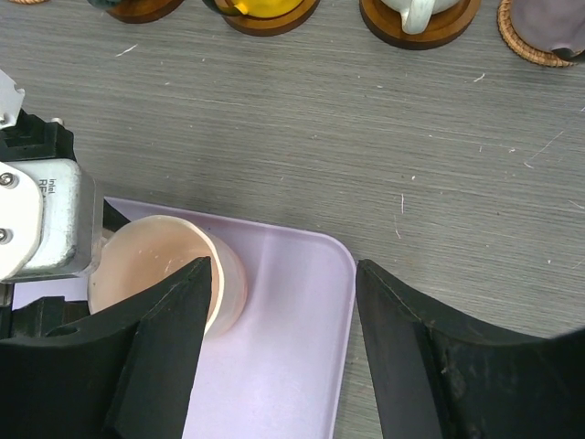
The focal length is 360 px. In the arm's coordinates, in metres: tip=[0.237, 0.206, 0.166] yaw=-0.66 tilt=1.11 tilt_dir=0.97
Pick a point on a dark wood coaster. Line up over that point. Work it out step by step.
Dark wood coaster: at (448, 25)
Spot straight below the gripper: (307, 288)
Error right in the picture ≈ 0.131 m
Error up in the picture ≈ 0.229 m
Picture right, in the arm's axes = (cos(yaw), sin(yaw)) = (cos(-0.66), sin(-0.66)) = (0.790, -0.613)
Picture up, in the arm's axes = (-sin(yaw), cos(yaw)) = (0.613, 0.790)
Move = error right × picture right + error up × picture up = 0.131 × (0.790, -0.613) + 0.229 × (0.613, 0.790) = (0.244, 0.101) m
Goal = tip + move = (0.237, 0.206) + (0.244, 0.101) = (0.481, 0.307) m
Distance to move = √(0.244² + 0.101²) = 0.264 m
Lined up to begin with (within 0.02 m)? 0.264 ≥ 0.02, so no
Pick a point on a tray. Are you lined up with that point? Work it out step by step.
Tray: at (269, 377)
Spot straight below the gripper: (307, 288)
Error right in the picture ≈ -0.031 m
Error up in the picture ≈ -0.070 m
Picture right, in the arm's axes = (cos(yaw), sin(yaw)) = (cos(-0.66), sin(-0.66)) = (0.790, -0.613)
Picture up, in the arm's axes = (-sin(yaw), cos(yaw)) = (0.613, 0.790)
Move = error right × picture right + error up × picture up = -0.031 × (0.790, -0.613) + (-0.070) × (0.613, 0.790) = (-0.067, -0.036) m
Goal = tip + move = (0.237, 0.206) + (-0.067, -0.036) = (0.170, 0.170) m
Distance to move = √((-0.067)² + (-0.036)²) = 0.076 m
Lined up (within 0.02 m)? 0.076 ≥ 0.02, so no
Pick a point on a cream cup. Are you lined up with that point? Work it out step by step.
Cream cup: at (155, 246)
Spot straight below the gripper: (307, 288)
Error right in the picture ≈ -0.107 m
Error up in the picture ≈ 0.028 m
Picture right, in the arm's axes = (cos(yaw), sin(yaw)) = (cos(-0.66), sin(-0.66)) = (0.790, -0.613)
Picture up, in the arm's axes = (-sin(yaw), cos(yaw)) = (0.613, 0.790)
Move = error right × picture right + error up × picture up = -0.107 × (0.790, -0.613) + 0.028 × (0.613, 0.790) = (-0.067, 0.088) m
Goal = tip + move = (0.237, 0.206) + (-0.067, 0.088) = (0.170, 0.294) m
Distance to move = √((-0.067)² + 0.088²) = 0.111 m
Lined up (within 0.02 m)? 0.111 ≥ 0.02, so no
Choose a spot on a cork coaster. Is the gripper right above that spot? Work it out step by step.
Cork coaster: at (543, 58)
Spot straight below the gripper: (307, 288)
Error right in the picture ≈ 0.209 m
Error up in the picture ≈ 0.194 m
Picture right, in the arm's axes = (cos(yaw), sin(yaw)) = (cos(-0.66), sin(-0.66)) = (0.790, -0.613)
Picture up, in the arm's axes = (-sin(yaw), cos(yaw)) = (0.613, 0.790)
Move = error right × picture right + error up × picture up = 0.209 × (0.790, -0.613) + 0.194 × (0.613, 0.790) = (0.284, 0.025) m
Goal = tip + move = (0.237, 0.206) + (0.284, 0.025) = (0.521, 0.231) m
Distance to move = √(0.284² + 0.025²) = 0.285 m
Lined up (within 0.02 m)? 0.285 ≥ 0.02, so no
